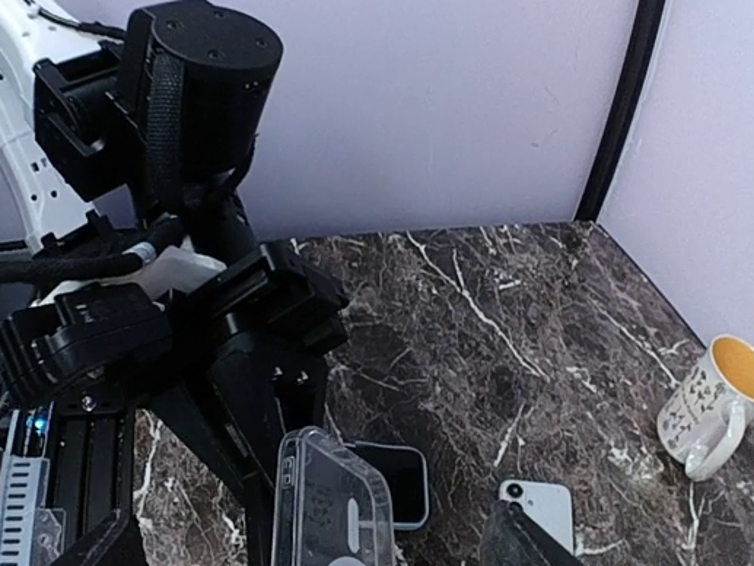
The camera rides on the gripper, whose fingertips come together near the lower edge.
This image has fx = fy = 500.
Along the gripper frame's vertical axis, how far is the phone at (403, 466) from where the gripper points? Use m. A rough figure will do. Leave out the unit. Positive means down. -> 0.23
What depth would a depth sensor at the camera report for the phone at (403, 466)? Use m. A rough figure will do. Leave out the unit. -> 0.41
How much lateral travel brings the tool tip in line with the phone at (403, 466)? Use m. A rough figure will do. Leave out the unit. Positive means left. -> -0.08
